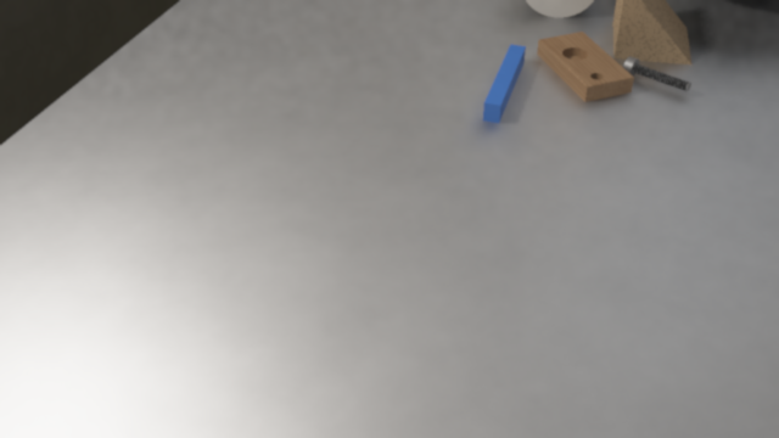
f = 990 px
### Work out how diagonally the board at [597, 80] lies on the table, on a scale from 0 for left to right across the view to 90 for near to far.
around 69 degrees

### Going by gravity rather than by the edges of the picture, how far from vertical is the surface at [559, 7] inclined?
around 0 degrees

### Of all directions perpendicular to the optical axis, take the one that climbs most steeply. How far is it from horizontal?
around 52 degrees

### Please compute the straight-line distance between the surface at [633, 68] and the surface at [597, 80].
around 4 cm

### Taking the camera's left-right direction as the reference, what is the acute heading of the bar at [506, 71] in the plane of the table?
around 73 degrees

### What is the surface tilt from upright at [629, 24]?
around 0 degrees

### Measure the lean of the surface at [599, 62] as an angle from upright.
around 90 degrees

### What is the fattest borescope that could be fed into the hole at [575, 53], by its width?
around 2 cm

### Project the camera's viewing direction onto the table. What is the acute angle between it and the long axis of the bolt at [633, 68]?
around 51 degrees

